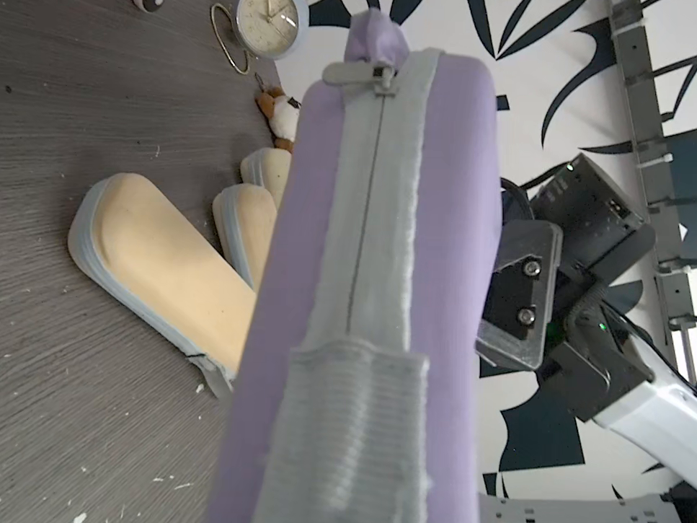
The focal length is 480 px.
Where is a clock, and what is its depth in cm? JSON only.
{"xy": [270, 11], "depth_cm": 54.5}
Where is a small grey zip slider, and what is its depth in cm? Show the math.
Position in the image: (347, 72)
Opposite edges: (324, 71), (393, 81)
Apparent span = sqrt((393 - 324)**2 + (81 - 71)**2) = 70 px
Real span ~ 1.7 cm
Distance from the camera = focal length * real span / apparent span = 480 * 1.7 / 70 = 11.7 cm
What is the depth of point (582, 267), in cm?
30.4
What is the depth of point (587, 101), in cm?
64.2
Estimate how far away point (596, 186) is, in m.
0.279
